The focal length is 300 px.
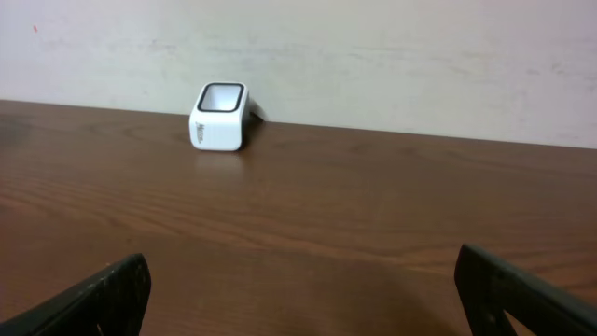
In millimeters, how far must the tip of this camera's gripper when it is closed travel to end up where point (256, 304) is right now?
193

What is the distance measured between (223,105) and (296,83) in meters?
0.14

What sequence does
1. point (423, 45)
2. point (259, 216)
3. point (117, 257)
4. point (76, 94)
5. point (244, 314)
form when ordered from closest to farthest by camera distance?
point (244, 314) < point (117, 257) < point (259, 216) < point (423, 45) < point (76, 94)

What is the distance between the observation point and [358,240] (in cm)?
33.2

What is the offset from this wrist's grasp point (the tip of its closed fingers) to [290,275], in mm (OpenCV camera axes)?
(-5, 70, 196)

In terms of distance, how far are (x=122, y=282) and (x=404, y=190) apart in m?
0.38

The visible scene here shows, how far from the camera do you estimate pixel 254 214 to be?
0.37 meters

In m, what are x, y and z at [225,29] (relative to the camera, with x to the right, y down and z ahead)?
(-0.127, -0.247, 0.542)

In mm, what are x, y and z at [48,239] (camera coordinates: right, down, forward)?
(-272, 80, 330)

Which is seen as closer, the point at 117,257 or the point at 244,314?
the point at 244,314

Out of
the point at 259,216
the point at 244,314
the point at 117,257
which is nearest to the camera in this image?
the point at 244,314

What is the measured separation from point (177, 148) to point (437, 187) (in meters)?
0.41

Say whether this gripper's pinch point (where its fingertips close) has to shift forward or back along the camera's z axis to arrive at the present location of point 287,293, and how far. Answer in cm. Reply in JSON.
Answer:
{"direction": "forward", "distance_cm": 17.9}

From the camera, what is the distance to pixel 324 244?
1.071 feet

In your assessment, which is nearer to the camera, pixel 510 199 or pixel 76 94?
pixel 510 199

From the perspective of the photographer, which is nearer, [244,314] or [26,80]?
[244,314]

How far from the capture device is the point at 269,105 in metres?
0.60

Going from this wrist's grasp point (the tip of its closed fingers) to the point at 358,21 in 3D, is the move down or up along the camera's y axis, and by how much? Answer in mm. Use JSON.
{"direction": "up", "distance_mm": 273}

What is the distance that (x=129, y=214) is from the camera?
0.37 meters

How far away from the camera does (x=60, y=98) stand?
0.69 m

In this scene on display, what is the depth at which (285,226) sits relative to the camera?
0.35 m

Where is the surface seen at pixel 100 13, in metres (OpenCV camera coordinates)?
(-0.373, -0.292, 0.572)

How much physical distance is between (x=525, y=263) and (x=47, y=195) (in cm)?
57.3

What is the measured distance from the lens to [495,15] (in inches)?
18.05

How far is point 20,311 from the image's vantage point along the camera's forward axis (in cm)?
25.8

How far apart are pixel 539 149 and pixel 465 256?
1.846 feet

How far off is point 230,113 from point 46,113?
0.47 meters
